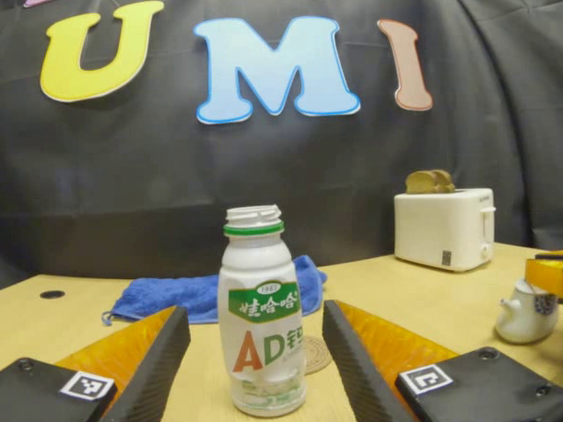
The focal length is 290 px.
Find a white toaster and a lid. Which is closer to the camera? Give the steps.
White toaster: at (441, 219), depth ≈ 47.2 cm
Lid: at (249, 219), depth ≈ 18.4 cm
Comparison: 18.4 < 47.2
Answer: lid
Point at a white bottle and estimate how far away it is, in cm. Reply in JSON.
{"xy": [261, 328], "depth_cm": 17.1}
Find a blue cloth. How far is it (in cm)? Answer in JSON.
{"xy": [150, 296], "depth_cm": 42.4}
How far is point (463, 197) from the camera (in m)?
0.427
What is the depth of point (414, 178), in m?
0.570
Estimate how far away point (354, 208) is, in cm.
63.3
